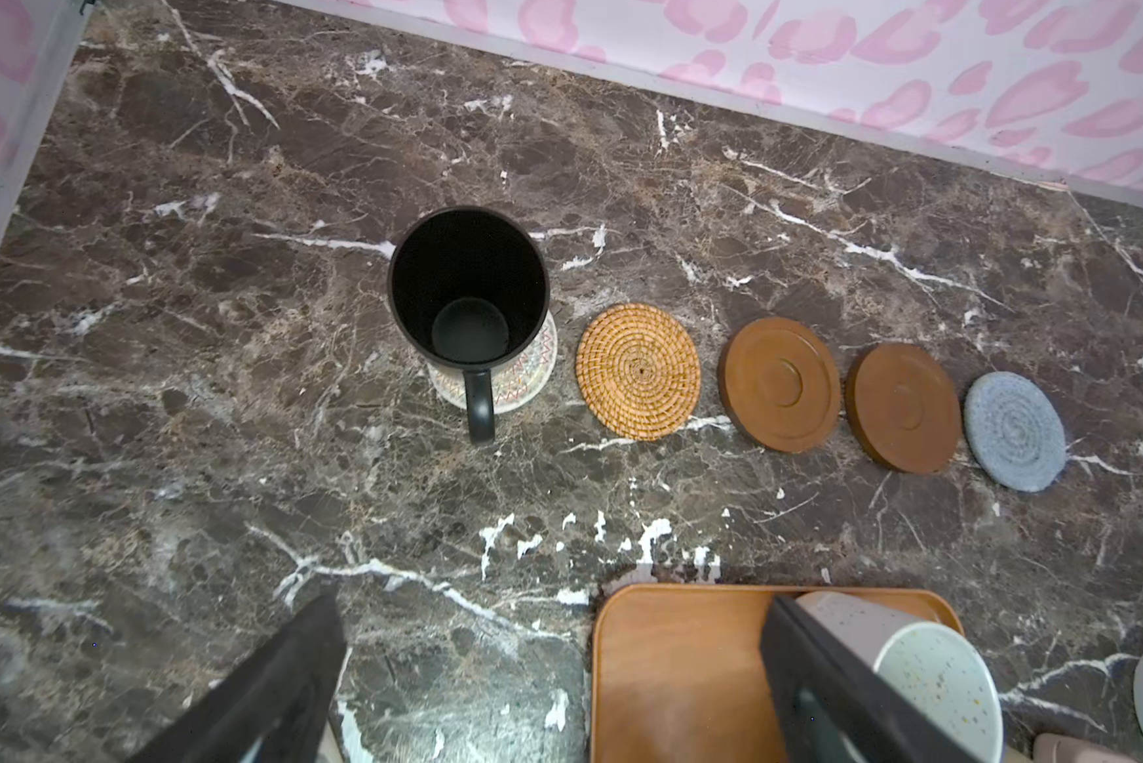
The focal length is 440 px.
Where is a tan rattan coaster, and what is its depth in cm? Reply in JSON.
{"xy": [637, 365], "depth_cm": 36.1}
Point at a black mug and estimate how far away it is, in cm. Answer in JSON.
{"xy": [466, 283], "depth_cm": 32.0}
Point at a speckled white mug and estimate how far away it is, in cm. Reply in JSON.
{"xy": [925, 660], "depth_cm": 27.8}
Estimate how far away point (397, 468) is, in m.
0.32
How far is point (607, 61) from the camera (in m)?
0.44
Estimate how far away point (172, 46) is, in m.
0.35
